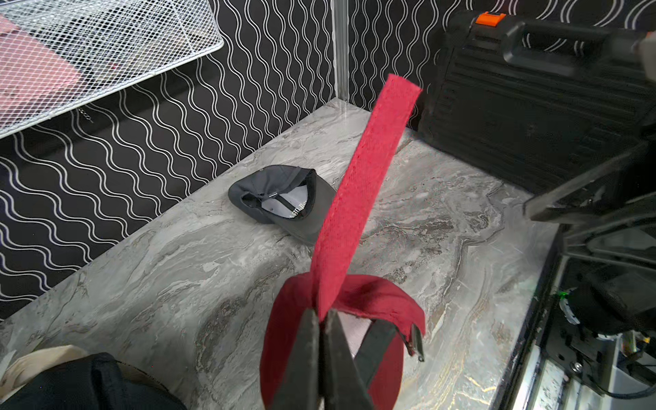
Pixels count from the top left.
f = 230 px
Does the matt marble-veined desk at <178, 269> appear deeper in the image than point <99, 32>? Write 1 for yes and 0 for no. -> 1
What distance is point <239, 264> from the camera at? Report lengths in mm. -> 476 mm
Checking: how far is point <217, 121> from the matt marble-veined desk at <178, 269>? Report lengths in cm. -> 34.1 cm
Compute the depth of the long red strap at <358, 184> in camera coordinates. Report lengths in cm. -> 9.7 cm
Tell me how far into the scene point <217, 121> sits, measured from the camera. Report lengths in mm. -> 587 mm
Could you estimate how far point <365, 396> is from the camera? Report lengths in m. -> 0.057 m
